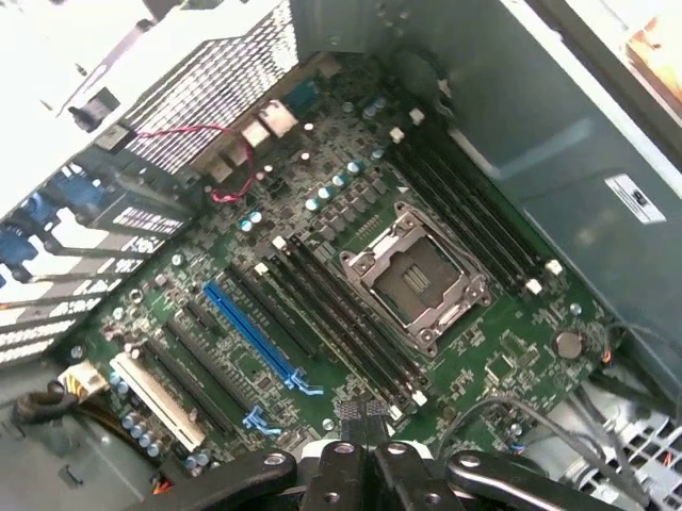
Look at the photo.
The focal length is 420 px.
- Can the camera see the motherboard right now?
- Yes.
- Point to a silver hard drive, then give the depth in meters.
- I can't see the silver hard drive here.
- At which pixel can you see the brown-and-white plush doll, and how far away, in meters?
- This photo doesn't show any brown-and-white plush doll.
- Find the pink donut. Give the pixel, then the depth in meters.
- No pink donut in view, so I can't say.
